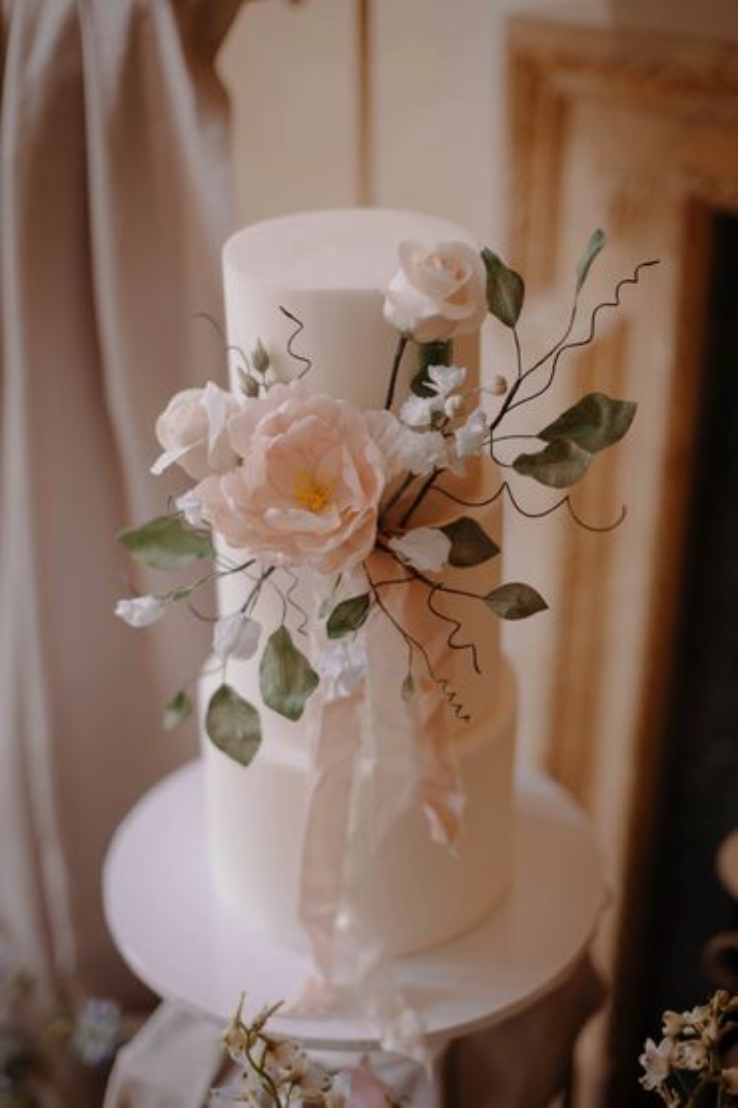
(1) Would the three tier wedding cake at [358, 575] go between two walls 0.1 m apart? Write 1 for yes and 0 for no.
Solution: 0
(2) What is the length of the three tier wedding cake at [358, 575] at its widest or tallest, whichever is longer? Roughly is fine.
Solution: 0.42 m
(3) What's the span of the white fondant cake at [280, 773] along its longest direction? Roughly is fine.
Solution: 0.43 m
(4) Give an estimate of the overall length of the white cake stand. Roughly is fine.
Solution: 0.30 m
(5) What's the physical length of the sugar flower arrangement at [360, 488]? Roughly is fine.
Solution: 0.34 m
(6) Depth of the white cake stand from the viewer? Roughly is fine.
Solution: 1.21 m
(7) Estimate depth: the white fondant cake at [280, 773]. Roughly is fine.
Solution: 1.18 m
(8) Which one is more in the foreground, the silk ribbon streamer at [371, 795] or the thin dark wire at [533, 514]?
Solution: the silk ribbon streamer
